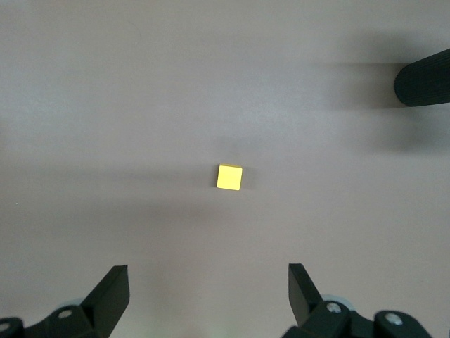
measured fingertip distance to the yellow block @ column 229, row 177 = 42.8 cm
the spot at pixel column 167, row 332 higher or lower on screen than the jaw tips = lower
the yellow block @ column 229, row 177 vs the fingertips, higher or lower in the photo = higher
